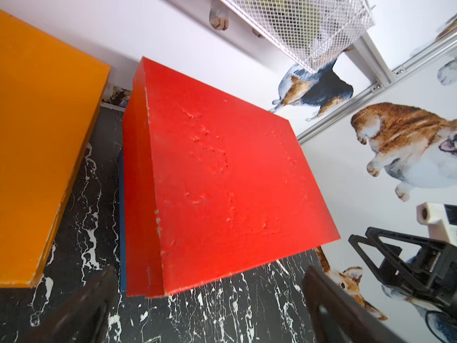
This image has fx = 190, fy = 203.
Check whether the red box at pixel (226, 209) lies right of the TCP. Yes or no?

Yes.

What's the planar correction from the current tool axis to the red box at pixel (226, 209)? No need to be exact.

Right 0.01 meters, down 0.04 meters.

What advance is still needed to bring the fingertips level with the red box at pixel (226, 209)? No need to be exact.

0.10 meters.

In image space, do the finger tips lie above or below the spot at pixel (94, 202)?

Below.

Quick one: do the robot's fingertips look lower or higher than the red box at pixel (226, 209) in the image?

Lower.

